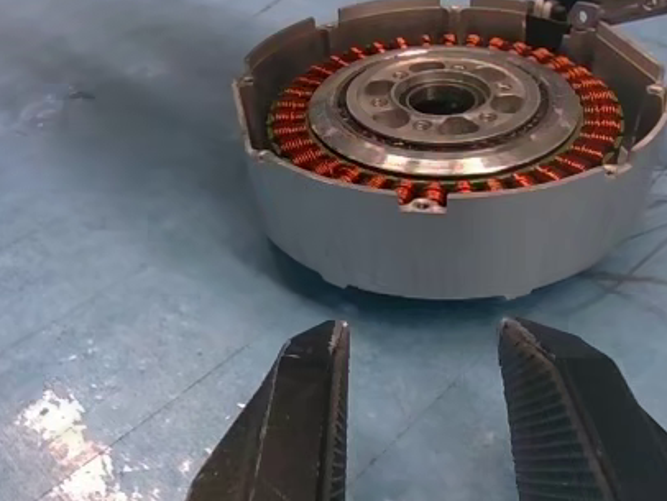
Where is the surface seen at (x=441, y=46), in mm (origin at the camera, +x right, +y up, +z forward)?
(28, 53, 170)

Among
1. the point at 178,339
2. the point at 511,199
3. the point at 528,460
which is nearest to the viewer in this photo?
the point at 528,460

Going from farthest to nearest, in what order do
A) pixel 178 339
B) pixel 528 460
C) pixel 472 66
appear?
pixel 472 66 > pixel 178 339 > pixel 528 460

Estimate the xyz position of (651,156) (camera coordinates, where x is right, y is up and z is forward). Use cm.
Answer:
(6.2, 1.8, 12.5)

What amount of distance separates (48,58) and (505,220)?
0.665 ft

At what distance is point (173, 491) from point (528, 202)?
7.9 centimetres

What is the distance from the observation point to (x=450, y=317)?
136 mm

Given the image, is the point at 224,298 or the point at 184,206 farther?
the point at 184,206

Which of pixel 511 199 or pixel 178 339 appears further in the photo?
pixel 178 339

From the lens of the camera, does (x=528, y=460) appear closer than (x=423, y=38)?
Yes

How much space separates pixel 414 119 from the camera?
0.142 m

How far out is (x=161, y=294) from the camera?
5.79 inches

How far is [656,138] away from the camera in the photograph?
0.403 feet

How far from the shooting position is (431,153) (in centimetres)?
13.2

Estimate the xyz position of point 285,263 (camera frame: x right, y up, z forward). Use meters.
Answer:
(-0.011, -0.003, 0.152)

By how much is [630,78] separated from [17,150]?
171mm

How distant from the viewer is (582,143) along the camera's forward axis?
135mm

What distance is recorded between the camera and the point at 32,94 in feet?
0.742

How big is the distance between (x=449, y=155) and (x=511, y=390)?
5.4cm

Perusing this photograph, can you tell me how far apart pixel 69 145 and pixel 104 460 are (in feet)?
0.378

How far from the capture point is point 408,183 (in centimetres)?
12.9

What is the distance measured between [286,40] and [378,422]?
0.100 m

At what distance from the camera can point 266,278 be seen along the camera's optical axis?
149 mm
